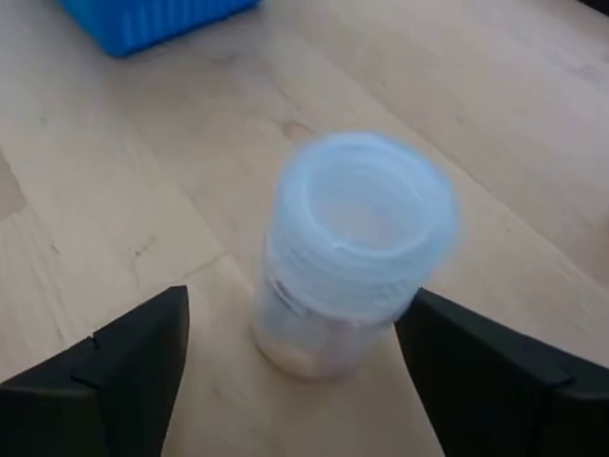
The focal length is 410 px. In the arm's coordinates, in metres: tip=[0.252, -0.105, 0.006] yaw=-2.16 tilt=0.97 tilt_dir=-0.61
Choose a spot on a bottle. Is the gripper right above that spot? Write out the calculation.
Bottle: pixel (353, 255)
Going straight down, the gripper lands at: (290, 299)
Offset right in the picture ≈ 0.006 m
Offset up in the picture ≈ -0.012 m (measured in the arm's xy plane; from this camera angle, the point appears above the landing spot)
Picture right, in the arm's axes = (cos(yaw), sin(yaw)) = (cos(-2.16), sin(-2.16)) = (-0.556, -0.831)
Picture up, in the arm's axes = (-sin(yaw), cos(yaw)) = (0.831, -0.556)
Move = offset right · picture right + offset up · picture up = 0.006 · (-0.556, -0.831) + (-0.012) · (0.831, -0.556) = (-0.013, 0.002) m
Goal = tip + move = (0.252, -0.105) + (-0.013, 0.002) = (0.239, -0.103) m
Distance to move = √((-0.013)² + 0.002²) = 0.013 m
Lined up (within 0.02 m)? 0.013 < 0.02, so yes
